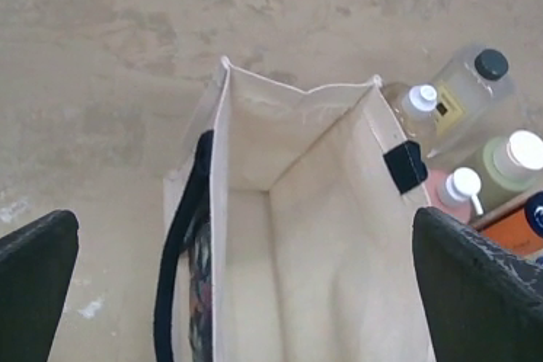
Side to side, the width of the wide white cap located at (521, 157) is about 5.7 cm.
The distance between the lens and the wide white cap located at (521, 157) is 60.2 cm.
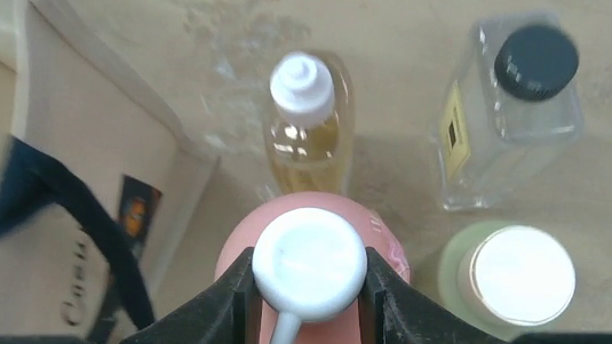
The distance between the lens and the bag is 18.5 cm.
